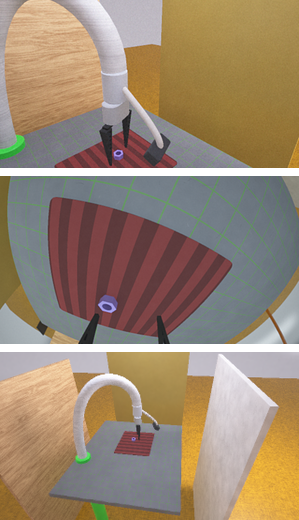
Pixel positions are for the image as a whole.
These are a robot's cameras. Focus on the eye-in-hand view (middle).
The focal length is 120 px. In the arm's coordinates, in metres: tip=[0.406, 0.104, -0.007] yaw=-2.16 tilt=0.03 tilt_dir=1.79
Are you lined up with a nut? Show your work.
Nut: pixel (108, 301)
Where the gripper would land: (131, 288)
Offset right in the image ≈ -0.035 m
Offset up in the image ≈ -0.018 m
Image right, in the arm's axes = (cos(yaw), sin(yaw)) = (cos(-2.16), sin(-2.16)) = (-0.556, -0.831)
Image up, in the arm's axes = (-sin(yaw), cos(yaw)) = (0.831, -0.556)
Move = offset right × image right + offset up × image up = -0.035 × (-0.556, -0.831) + (-0.018) × (0.831, -0.556) = (0.005, 0.039) m
New position = tip + move = (0.406, 0.104) + (0.005, 0.039) = (0.411, 0.143) m
Length of the move = √(0.005² + 0.039²) = 0.039 m
Lined up (within 0.02 m)? 0.039 ≥ 0.02, so no
